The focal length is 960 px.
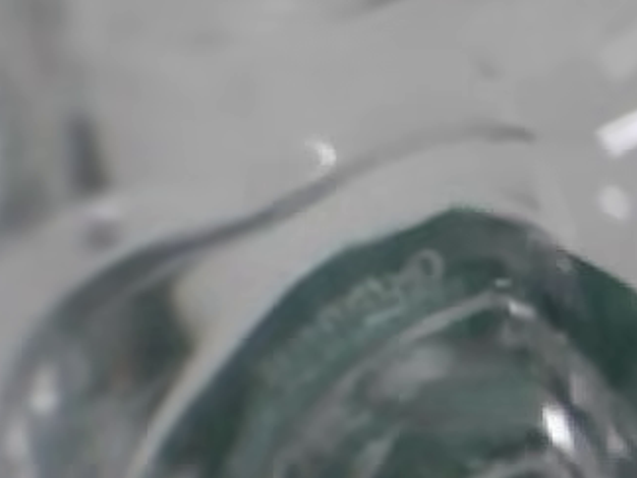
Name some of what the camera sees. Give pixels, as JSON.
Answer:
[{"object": "bottle", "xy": [419, 427]}]

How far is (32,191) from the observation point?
31.9 centimetres

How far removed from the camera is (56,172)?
0.320 metres

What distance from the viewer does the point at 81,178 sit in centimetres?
32.0

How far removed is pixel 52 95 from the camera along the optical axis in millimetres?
322
